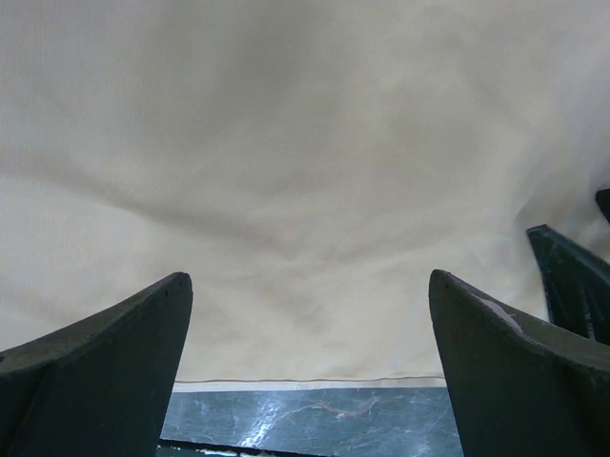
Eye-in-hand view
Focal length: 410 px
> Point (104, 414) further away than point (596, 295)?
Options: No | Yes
No
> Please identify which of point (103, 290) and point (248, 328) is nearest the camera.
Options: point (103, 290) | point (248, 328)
point (103, 290)
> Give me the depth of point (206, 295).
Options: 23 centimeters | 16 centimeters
23 centimeters
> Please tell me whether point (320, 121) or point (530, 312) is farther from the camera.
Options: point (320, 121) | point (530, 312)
point (530, 312)
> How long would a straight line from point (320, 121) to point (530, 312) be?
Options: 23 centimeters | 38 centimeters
23 centimeters
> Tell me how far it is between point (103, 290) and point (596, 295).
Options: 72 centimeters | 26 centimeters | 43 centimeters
26 centimeters
